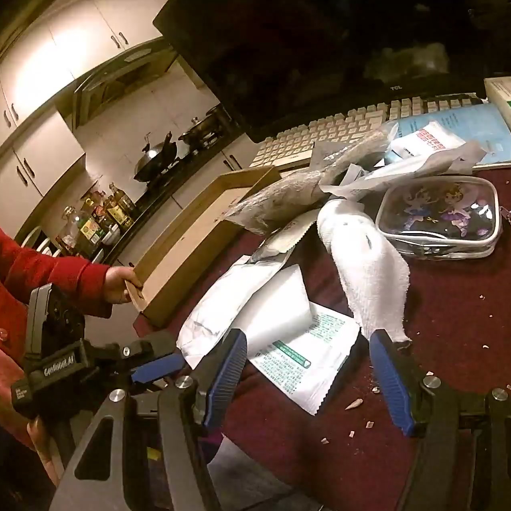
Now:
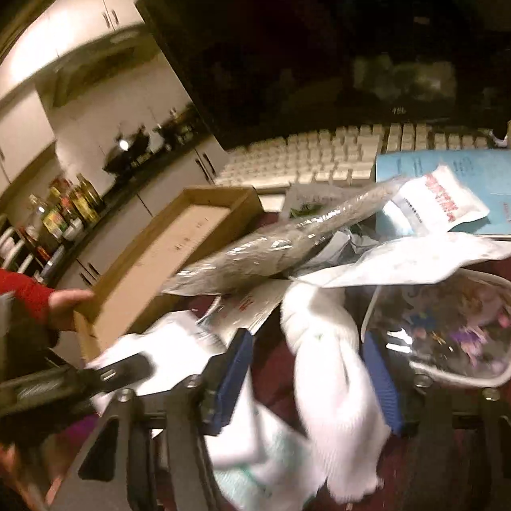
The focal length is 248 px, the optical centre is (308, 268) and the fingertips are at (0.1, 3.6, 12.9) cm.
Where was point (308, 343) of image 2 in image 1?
[337, 230]
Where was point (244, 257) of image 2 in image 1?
[288, 185]
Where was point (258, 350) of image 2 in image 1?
[304, 260]
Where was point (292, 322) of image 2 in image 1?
[325, 224]
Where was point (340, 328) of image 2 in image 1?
[361, 217]
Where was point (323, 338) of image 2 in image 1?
[348, 224]
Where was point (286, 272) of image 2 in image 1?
[318, 203]
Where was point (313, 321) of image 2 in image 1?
[340, 217]
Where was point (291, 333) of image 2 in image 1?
[325, 231]
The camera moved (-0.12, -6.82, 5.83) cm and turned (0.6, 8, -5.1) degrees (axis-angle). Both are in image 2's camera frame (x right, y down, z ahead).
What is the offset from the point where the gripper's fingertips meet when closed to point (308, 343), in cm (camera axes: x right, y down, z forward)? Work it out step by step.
In image 1: (337, 230)
Lens distortion: small
Corrected for the turn = (337, 230) rotated by (-0.6, -8, 5.1) degrees = (305, 234)
Shift in y = 234 - 343 = -109 px
Pixels from centre = 234 - 268 = -34 px
Depth = (focal length * move down - pixels from centre * move ahead) / shift = (248 * (-6.82) - (-34) * 5.83) / (-109) = (-1691.36 - (-198.22)) / (-109) = -1493.14 / (-109) = 13.7 cm
Right of the camera: about 0.0 cm
Down from the camera: about 4.3 cm
From the fingertips = (right, down, depth) - fingertips = (0.0, 4.3, 13.7) - (0.1, 3.6, 12.9) = (-0.1, 0.7, 0.8) cm
Would the fingertips close on that exact spot? maybe
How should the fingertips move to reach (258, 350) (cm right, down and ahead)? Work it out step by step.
In image 1: (304, 260)
Lens distortion: small
Corrected for the turn = (304, 260) rotated by (-0.6, -8, 5.1) degrees = (270, 261)
Shift in y = 261 - 350 = -89 px
Pixels from centre = 261 - 268 = -7 px
Depth = (focal length * move down - pixels from centre * move ahead) / shift = (248 * (-6.82) - (-7) * 5.83) / (-89) = (-1691.36 - (-40.81)) / (-89) = -1650.55 / (-89) = 18.5 cm
Right of the camera: about -3.9 cm
Down from the camera: about 6.5 cm
From the fingertips = (right, down, depth) - fingertips = (-3.9, 6.5, 18.5) - (0.1, 3.6, 12.9) = (-4.0, 2.9, 5.6) cm
Would the fingertips close on that exact spot? no
